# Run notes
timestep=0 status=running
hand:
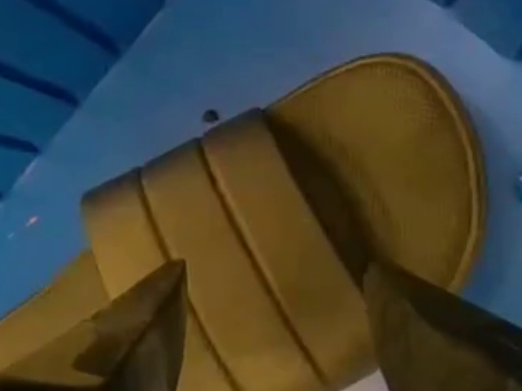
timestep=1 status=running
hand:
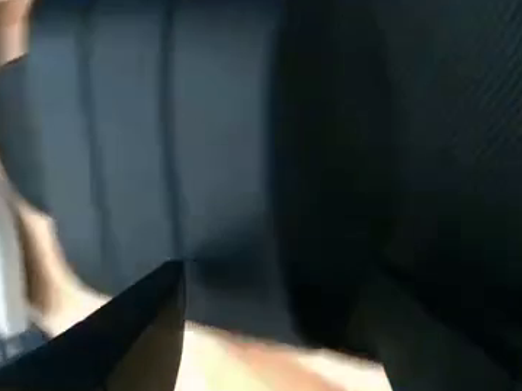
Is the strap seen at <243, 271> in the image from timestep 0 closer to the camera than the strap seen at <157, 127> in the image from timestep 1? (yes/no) No.
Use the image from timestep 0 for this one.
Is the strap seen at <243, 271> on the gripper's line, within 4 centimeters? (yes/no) Yes.
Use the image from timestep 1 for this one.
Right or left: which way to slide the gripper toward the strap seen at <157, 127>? Left.
